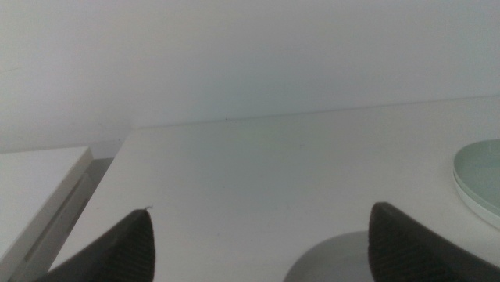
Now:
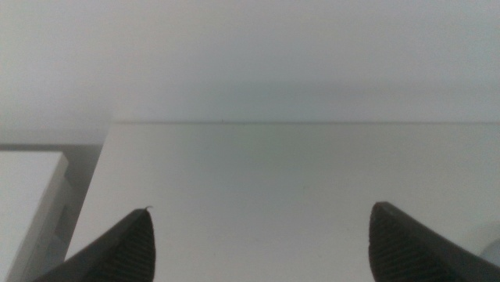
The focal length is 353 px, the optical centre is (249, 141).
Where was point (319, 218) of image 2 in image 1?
[315, 158]
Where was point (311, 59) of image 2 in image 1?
[292, 45]
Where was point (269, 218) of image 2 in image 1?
[270, 162]
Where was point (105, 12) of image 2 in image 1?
[128, 17]
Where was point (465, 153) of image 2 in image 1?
[443, 112]
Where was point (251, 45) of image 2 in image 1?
[242, 35]
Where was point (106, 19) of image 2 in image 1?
[129, 23]
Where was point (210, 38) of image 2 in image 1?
[210, 33]
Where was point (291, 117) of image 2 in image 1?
[284, 105]
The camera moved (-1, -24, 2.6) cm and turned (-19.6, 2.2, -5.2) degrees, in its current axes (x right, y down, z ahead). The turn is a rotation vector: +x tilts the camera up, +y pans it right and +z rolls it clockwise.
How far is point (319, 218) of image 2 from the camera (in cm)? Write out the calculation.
Match in image 1: (315, 158)
Lens distortion: small
Without the rotation = (315, 158) rotated by (19.6, -2.2, 5.2) degrees = (307, 40)
Disparity in y = 40 - 218 = -178 px
Pixels from centre = 40 - 141 = -101 px
Depth = (focal length * move down - pixels from centre * move ahead) / disparity = (353 * (-24) - (-101) * 2.6) / (-178) = (-8472 - (-262.6)) / (-178) = -8209.4 / (-178) = 46.1 cm
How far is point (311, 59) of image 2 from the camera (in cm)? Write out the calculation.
Match in image 1: (292, 45)
Lens distortion: small
Without the rotation = (292, 45) rotated by (19.6, -2.2, 5.2) degrees = (300, -99)
Disparity in y = -99 - 59 = -158 px
Pixels from centre = -99 - 141 = -240 px
Depth = (focal length * move down - pixels from centre * move ahead) / disparity = (353 * (-24) - (-240) * 2.6) / (-158) = (-8472 - (-624)) / (-158) = -7848 / (-158) = 49.7 cm
